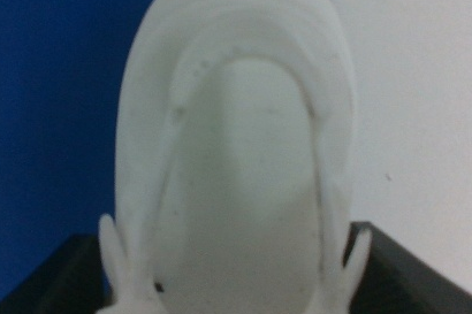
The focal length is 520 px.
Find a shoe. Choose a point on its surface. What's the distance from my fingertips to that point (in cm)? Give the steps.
Where the fingertips would meet: at (218, 269), depth ~ 11.9 cm
Shoe: at (228, 275), depth ~ 15.2 cm
Ahead = object depth - fingertip depth = 15.2 - 11.9 = 3.3 cm
Right of the fingertips ~ 0.4 cm
Down from the fingertips ~ 1.0 cm
Straight-line distance = sqrt(ahead**2 + right**2 + down**2) = sqrt(3.3**2 + 0.4**2 + 1.0**2) = 3.5 cm
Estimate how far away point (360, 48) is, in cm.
14.1
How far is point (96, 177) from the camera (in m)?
0.159
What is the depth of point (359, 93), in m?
0.144
